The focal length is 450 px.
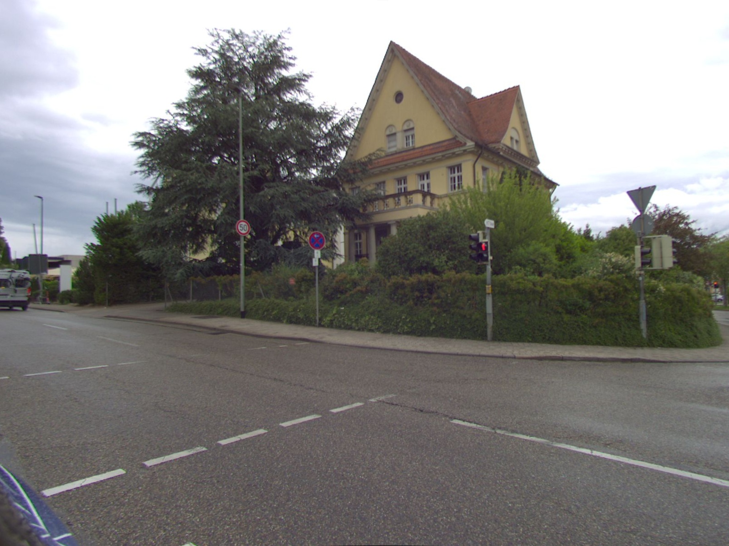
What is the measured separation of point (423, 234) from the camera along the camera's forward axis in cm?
1436

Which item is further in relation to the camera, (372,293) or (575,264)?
(575,264)

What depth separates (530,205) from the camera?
1629cm

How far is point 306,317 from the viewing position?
1524 centimetres

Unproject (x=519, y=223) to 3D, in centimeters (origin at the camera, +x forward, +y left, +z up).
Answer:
(1566, -543, 169)

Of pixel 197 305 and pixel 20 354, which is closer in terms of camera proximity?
pixel 20 354

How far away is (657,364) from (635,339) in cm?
279

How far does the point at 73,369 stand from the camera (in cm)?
806

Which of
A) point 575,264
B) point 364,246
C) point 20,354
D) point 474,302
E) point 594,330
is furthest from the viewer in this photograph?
point 364,246

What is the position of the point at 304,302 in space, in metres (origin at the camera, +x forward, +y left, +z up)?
(15.57, 2.03, -0.99)

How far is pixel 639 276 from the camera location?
1245cm

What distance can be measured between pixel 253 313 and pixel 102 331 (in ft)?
15.8

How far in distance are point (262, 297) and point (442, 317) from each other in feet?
32.9

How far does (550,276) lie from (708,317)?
21.2ft

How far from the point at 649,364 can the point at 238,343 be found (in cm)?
992

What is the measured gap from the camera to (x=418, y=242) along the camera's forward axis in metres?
14.5

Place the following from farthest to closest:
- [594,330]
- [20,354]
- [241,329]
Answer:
[241,329] > [594,330] > [20,354]

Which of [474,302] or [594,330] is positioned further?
[474,302]

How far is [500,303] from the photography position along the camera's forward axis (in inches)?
555

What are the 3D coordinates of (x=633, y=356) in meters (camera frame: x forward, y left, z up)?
(10.06, -6.12, -1.85)

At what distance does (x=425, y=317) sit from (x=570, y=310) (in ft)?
12.8

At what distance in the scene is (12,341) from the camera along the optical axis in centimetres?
1239

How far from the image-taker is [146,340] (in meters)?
12.8
